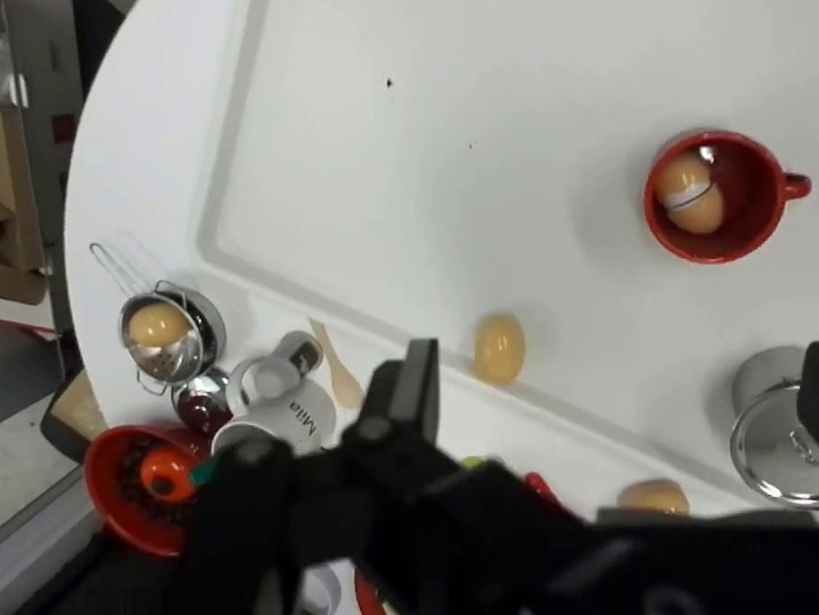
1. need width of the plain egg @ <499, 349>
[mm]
46 millimetres
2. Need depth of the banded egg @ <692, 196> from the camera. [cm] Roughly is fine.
49 centimetres
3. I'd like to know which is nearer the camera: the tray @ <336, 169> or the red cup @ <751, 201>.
the red cup
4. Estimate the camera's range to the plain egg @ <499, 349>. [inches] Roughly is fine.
22 inches
